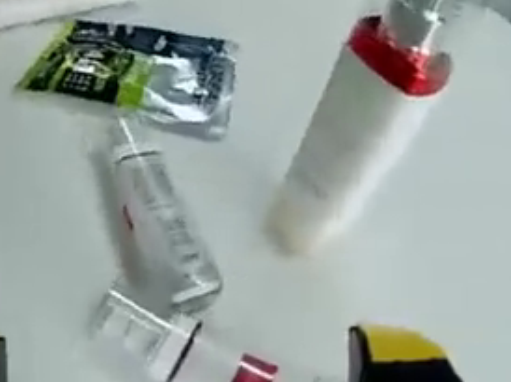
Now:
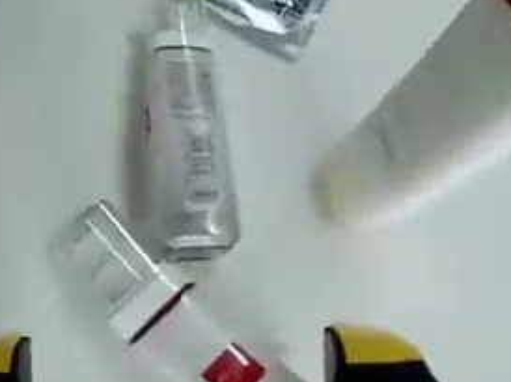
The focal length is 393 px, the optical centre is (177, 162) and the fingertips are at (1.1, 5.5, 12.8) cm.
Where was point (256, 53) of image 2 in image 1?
[190, 141]
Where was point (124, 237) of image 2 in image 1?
[136, 309]
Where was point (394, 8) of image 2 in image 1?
[291, 66]
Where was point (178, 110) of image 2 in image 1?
[148, 205]
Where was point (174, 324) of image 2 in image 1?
[196, 359]
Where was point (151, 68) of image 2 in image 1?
[117, 178]
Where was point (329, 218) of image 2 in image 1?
[288, 251]
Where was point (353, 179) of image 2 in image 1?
[297, 215]
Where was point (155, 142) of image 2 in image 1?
[140, 233]
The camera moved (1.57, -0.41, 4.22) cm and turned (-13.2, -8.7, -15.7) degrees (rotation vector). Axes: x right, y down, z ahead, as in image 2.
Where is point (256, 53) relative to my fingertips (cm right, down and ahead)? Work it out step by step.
In image 1: (190, 141)
Lens distortion: too large to triangulate
Depth ~ 19.9 cm
Right of the camera ~ 4.2 cm
Down from the camera ~ -5.8 cm
Offset = (right, down, depth) - fingertips = (4.2, -5.8, 19.9) - (1.1, 5.5, 12.8) = (3.1, -11.3, 7.1) cm
Is that point where the fingertips would close? no
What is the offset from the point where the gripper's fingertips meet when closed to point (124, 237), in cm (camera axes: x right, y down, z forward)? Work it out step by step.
In image 1: (136, 309)
Lens distortion: small
Without the rotation = (136, 309) rotated by (13.2, 8.7, 15.7) degrees = (172, 205)
Disparity in x = 172 - 124 = 48 px
Pixels from centre = 172 - 177 = -5 px
Depth = (focal length * move right - pixels from centre * move ahead) / disparity = (393 * 1.57 - (-5) * 4.22) / 48 = (617.01 - (-21.1)) / 48 = 638.11 / 48 = 13.3 cm
Right of the camera = (x - centre x) * depth / focal length = (124 - 177) * 13.3 / 393 = -1.8 cm
Down from the camera = (y - centre y) * depth / focal length = (237 - 162) * 13.3 / 393 = 2.5 cm
Offset = (right, down, depth) - fingertips = (-1.8, 2.5, 13.3) - (1.1, 5.5, 12.8) = (-2.9, -3.0, 0.5) cm
Is that point where the fingertips would close? no
